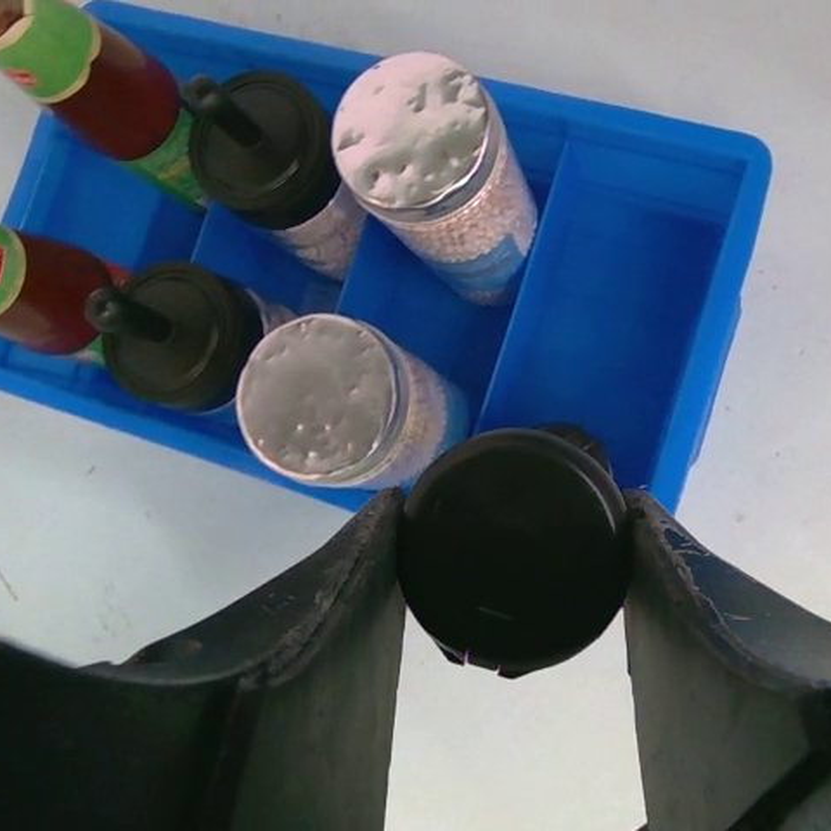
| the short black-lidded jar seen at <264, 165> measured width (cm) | 5.7 |
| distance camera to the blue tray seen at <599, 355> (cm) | 38.7 |
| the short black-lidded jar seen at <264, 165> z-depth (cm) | 30.6 |
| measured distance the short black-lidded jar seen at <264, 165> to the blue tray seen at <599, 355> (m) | 0.183 |
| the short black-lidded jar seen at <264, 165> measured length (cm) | 9.5 |
